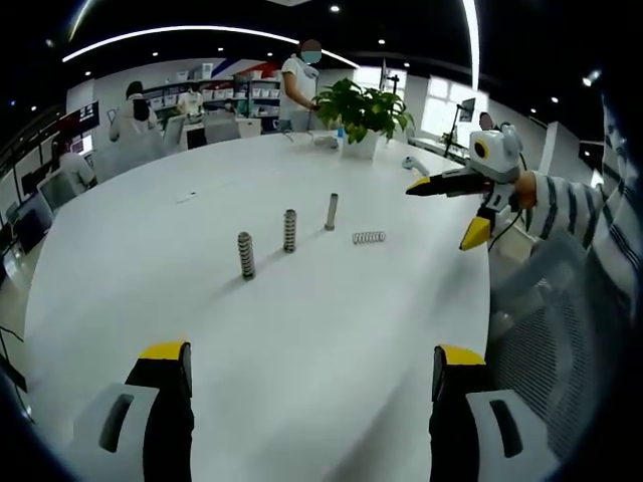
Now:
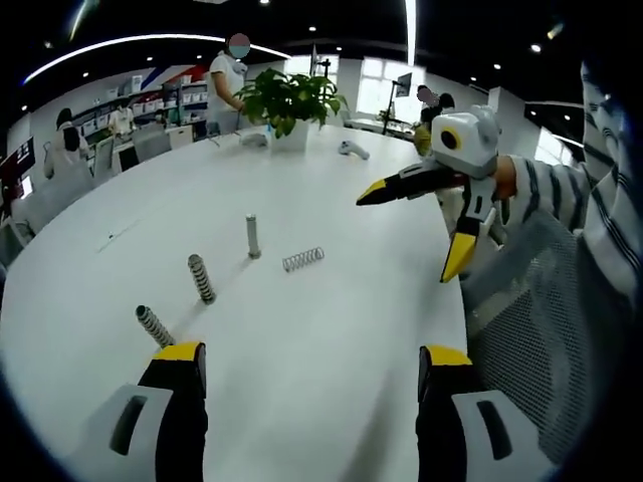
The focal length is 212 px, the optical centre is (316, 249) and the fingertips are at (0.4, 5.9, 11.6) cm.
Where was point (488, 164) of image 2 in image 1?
[510, 172]
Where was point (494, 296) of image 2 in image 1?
[516, 300]
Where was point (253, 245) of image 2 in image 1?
[331, 219]
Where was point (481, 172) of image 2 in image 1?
[504, 178]
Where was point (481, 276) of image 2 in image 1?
[508, 282]
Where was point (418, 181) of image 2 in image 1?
[456, 182]
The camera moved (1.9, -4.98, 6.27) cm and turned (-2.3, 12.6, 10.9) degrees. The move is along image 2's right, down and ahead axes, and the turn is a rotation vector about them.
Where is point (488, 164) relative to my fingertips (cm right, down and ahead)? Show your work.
In image 1: (510, 172)
Lens distortion: too large to triangulate
Depth by eye ≈ 15.6 cm
Right of the camera ≈ 18.3 cm
Down from the camera ≈ -9.1 cm
Offset = (right, down, depth) − fingertips = (18.3, -9.1, 15.6) − (0.4, 5.9, 11.6) = (17.9, -15.0, 4.0) cm
Between the fingers? no
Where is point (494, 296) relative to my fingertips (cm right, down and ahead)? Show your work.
In image 1: (516, 300)
Lens distortion: too large to triangulate
Depth by eye ≈ 20.3 cm
Right of the camera ≈ 23.7 cm
Down from the camera ≈ 6.3 cm
Offset = (right, down, depth) − fingertips = (23.7, 6.3, 20.3) − (0.4, 5.9, 11.6) = (23.3, 0.4, 8.7) cm
Between the fingers? no
